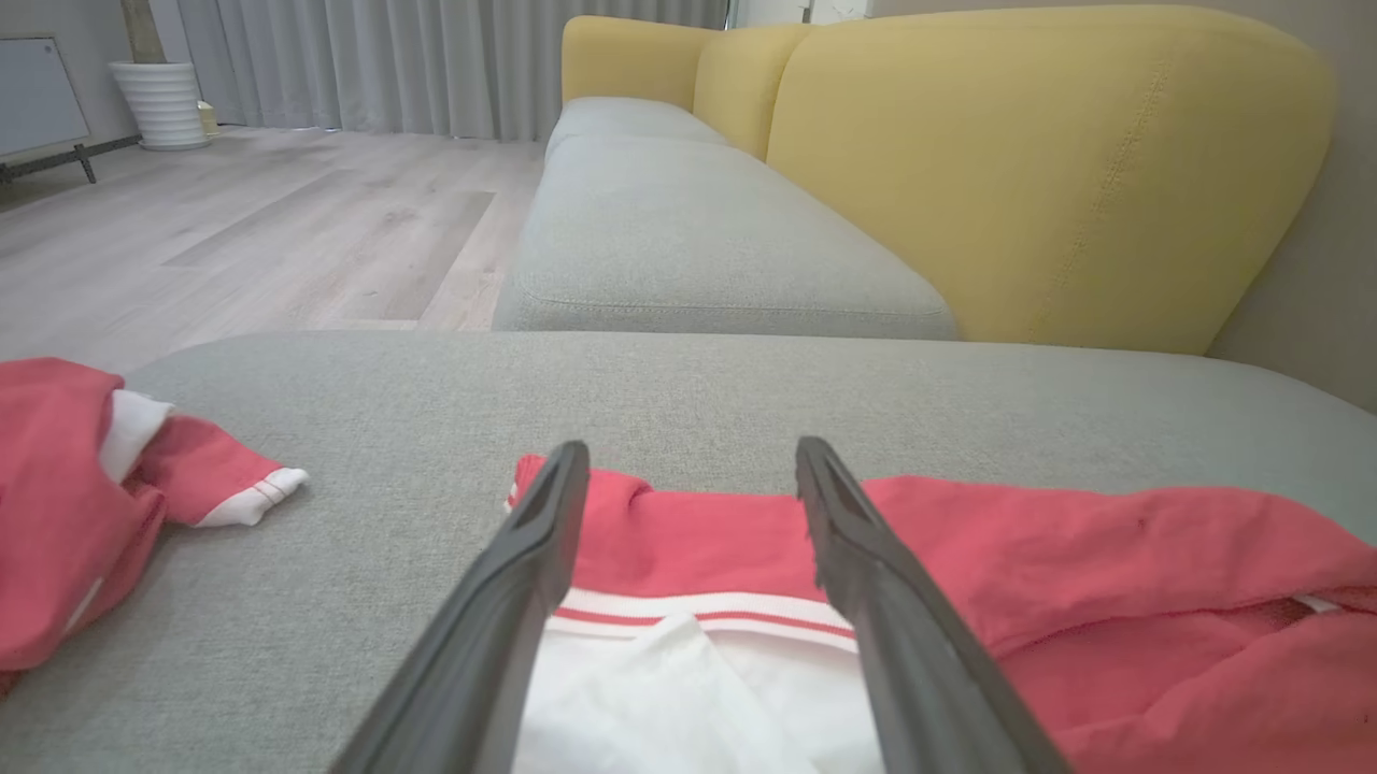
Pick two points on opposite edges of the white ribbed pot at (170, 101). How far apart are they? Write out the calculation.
True size: about 28.8 cm
Edges: (132, 110), (198, 96)
Size in the image = sqrt((198 - 132)^2 + (110 - 96)^2) = 67 px
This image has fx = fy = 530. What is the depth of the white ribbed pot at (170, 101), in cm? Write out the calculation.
Distance from the camera = focal length * true size / size in the image = 530 * 28.8 / 67 = 227.8 cm
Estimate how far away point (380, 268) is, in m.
1.42
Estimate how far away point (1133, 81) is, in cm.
49.8
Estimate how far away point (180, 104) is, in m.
2.33
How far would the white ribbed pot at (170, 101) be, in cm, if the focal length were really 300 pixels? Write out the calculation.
Distance from the camera = focal length * true size / size in the image = 300 * 28.8 / 67 = 129.0 cm
